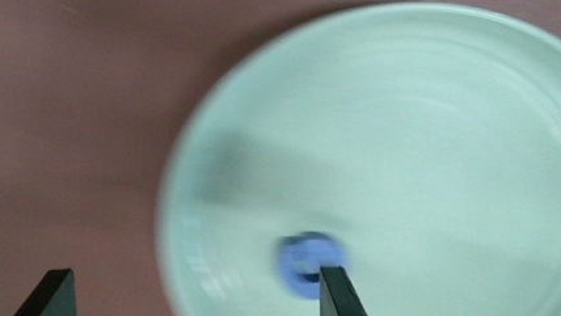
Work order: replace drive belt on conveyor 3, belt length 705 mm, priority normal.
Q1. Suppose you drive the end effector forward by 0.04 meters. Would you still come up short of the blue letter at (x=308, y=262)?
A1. yes

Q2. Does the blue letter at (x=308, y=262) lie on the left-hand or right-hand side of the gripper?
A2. right

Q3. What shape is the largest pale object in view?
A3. It is round, with part of it cut off by the edge of the photo.

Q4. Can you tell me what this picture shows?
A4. A pale green plate sits on a brown surface with a small blue object on it, and the dark tips of a gripper show at the bottom edge.

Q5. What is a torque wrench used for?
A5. It is used to tighten a bolt or nut to a set torque.

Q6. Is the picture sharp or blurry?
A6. Quite blurry

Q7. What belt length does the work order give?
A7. 705 mm

